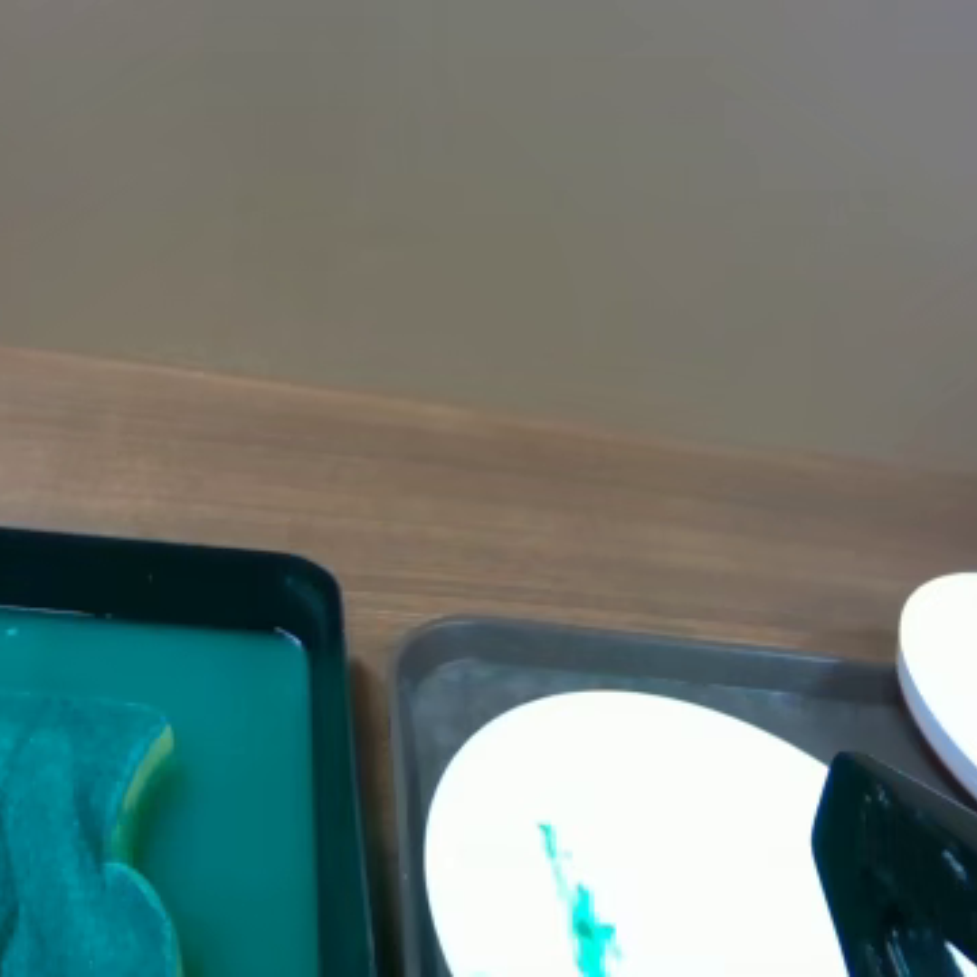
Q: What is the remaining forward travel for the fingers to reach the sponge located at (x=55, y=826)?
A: approx. 0.107 m
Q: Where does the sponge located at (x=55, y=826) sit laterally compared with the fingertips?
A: 0.089 m left
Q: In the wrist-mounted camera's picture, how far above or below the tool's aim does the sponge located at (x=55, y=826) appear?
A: 0.119 m down
